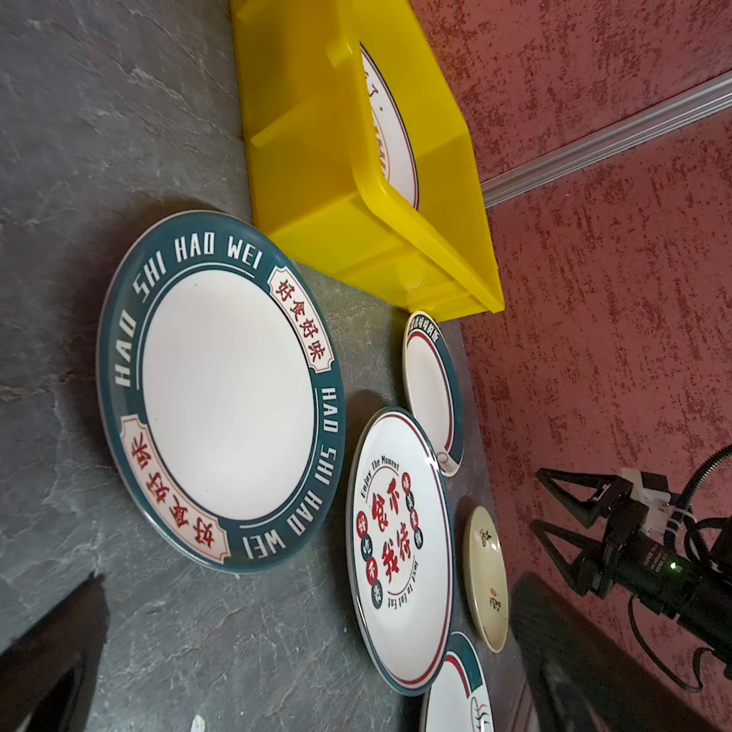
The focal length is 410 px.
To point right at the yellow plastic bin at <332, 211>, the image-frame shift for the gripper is up.
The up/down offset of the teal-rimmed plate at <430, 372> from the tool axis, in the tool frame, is 0.155m down.
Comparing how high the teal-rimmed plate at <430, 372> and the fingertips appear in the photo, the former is higher.
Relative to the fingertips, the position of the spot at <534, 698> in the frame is lower.
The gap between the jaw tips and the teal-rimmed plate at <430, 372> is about 0.449m.
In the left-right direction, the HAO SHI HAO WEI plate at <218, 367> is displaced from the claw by 0.051m left.
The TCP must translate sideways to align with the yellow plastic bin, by 0.014m right.
